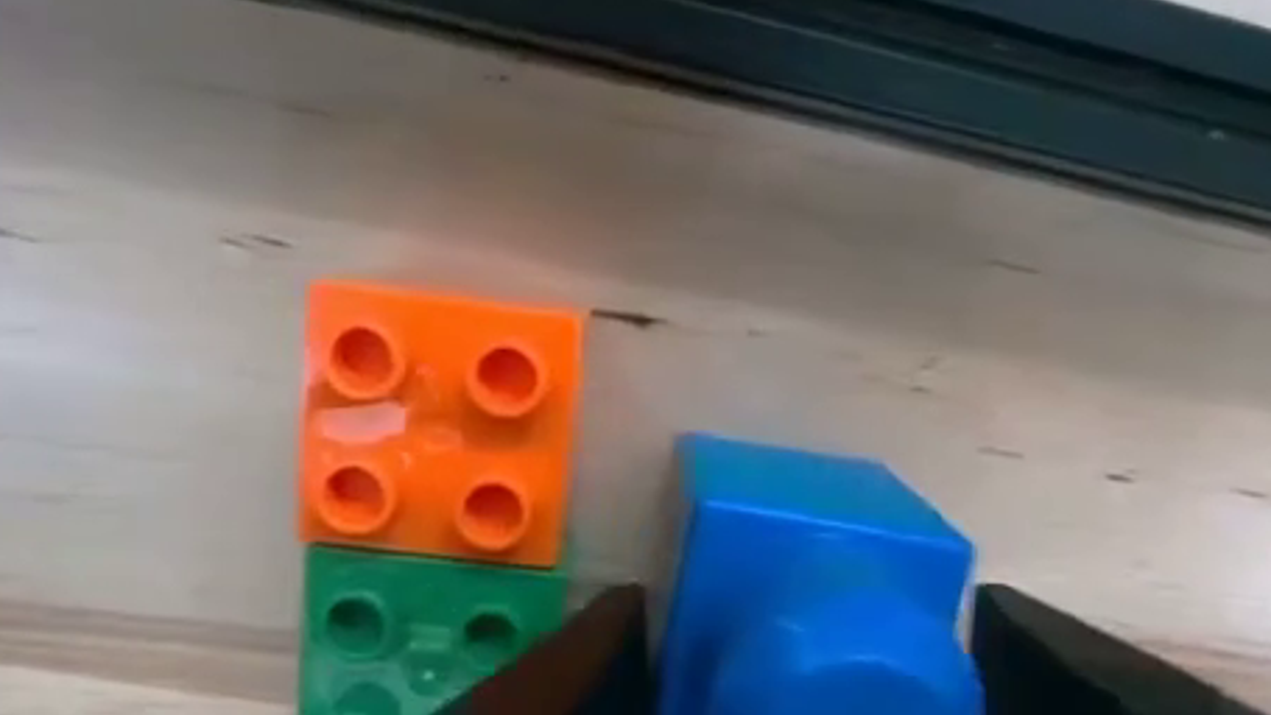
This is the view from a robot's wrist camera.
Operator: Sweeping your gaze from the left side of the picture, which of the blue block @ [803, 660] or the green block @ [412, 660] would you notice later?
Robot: The blue block.
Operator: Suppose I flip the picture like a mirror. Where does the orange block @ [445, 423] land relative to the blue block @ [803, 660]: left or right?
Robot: Right.
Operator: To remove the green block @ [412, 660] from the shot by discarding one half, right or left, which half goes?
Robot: Left.
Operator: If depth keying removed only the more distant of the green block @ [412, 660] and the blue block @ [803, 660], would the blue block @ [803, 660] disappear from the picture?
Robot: No.
